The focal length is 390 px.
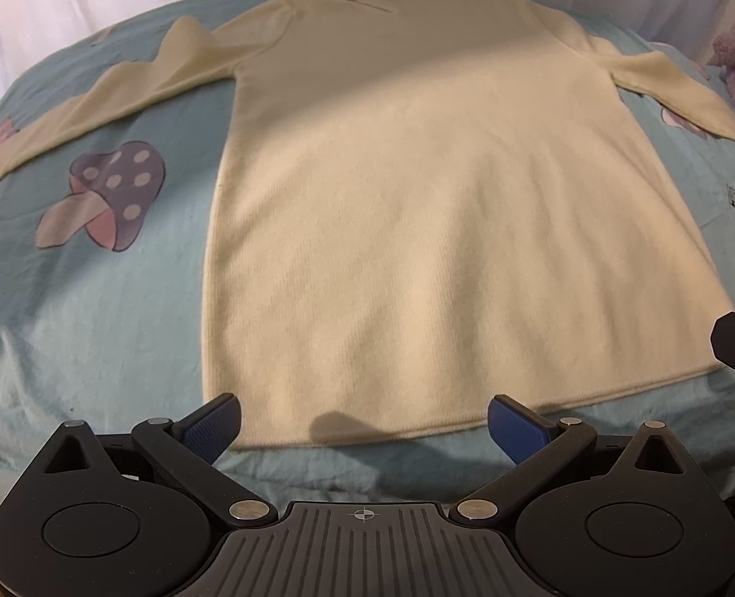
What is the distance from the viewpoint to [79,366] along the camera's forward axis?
19.8 centimetres

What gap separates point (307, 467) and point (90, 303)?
184mm

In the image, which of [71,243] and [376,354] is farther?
[71,243]

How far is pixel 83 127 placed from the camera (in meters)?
0.29

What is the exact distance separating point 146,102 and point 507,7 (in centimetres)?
45.7

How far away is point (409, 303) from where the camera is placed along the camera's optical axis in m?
0.21

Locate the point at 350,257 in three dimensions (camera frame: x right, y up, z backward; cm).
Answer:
(-1.0, 2.4, -22.6)

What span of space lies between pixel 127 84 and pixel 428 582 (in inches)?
18.96

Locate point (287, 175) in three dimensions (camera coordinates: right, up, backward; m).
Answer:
(-0.054, 0.085, -0.253)

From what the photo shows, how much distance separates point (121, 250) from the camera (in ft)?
0.77

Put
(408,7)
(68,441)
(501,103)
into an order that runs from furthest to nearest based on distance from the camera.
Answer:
1. (408,7)
2. (501,103)
3. (68,441)

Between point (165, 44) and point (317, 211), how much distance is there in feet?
1.02

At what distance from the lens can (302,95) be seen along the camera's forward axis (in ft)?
0.96

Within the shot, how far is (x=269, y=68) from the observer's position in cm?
31.1

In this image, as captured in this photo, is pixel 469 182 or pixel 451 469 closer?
pixel 451 469

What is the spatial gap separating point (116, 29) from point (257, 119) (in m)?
0.45

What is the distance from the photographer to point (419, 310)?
0.691ft

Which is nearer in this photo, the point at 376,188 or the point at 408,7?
the point at 376,188

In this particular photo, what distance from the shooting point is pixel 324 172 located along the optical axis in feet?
0.83

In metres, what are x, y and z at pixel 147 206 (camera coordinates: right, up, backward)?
(-0.162, 0.069, -0.250)

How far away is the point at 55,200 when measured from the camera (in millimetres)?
259

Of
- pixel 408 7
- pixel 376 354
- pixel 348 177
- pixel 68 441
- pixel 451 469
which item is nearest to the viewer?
pixel 68 441

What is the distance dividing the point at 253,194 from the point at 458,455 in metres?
0.20
